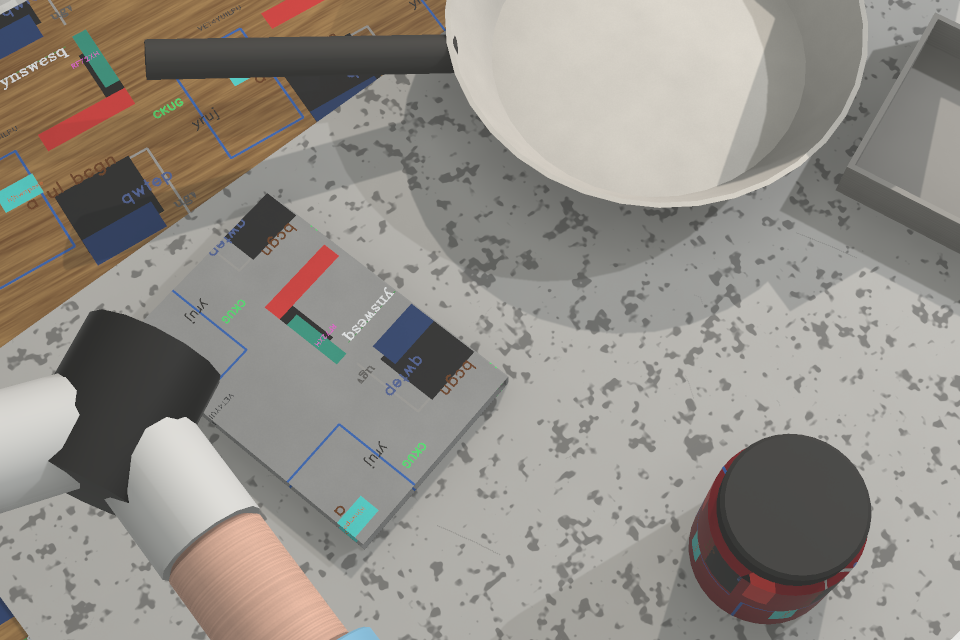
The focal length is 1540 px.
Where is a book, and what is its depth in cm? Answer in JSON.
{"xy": [325, 368], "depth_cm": 82.5}
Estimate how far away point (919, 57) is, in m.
0.911
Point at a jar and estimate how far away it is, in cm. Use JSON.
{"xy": [779, 528], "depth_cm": 70.8}
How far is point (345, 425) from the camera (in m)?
0.813
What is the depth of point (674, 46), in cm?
91.1
